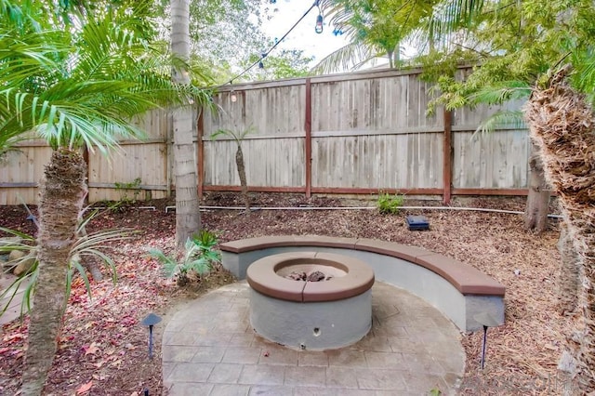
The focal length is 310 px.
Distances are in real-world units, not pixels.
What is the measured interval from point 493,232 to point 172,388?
387cm

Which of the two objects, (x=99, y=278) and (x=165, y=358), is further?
(x=99, y=278)

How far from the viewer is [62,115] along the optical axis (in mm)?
1169

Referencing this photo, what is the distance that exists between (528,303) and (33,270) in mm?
3626

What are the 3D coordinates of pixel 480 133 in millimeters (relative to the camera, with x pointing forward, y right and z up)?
(4523, 2669, 944)

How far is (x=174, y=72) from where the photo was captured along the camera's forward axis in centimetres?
346

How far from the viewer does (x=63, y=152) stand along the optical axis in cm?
150

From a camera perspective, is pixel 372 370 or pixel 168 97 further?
pixel 168 97

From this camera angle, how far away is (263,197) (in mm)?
5500

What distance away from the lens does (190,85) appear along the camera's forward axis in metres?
3.17

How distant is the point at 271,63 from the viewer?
10.9 metres

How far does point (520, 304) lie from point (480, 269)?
22.7 inches

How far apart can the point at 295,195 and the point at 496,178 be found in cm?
309

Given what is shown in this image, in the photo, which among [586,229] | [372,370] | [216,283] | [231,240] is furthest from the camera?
[231,240]

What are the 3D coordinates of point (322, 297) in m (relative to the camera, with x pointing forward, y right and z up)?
(2.32, 0.18, -0.74)

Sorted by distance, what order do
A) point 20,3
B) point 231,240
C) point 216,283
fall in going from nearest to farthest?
point 20,3
point 216,283
point 231,240

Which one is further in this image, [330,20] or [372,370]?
[330,20]

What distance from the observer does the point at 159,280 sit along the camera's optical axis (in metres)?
3.40

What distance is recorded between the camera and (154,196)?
20.0 feet

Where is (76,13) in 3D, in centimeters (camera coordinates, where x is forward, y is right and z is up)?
(242, -173, 144)

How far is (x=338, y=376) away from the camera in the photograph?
1992 mm

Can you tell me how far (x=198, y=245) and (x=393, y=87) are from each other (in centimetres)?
378

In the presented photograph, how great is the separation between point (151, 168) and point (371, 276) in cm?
510
